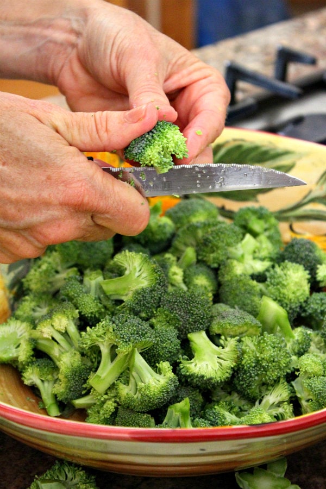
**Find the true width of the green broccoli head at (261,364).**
about 4.1 cm

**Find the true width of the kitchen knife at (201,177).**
about 1.7 cm

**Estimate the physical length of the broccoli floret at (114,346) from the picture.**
about 4.9 cm

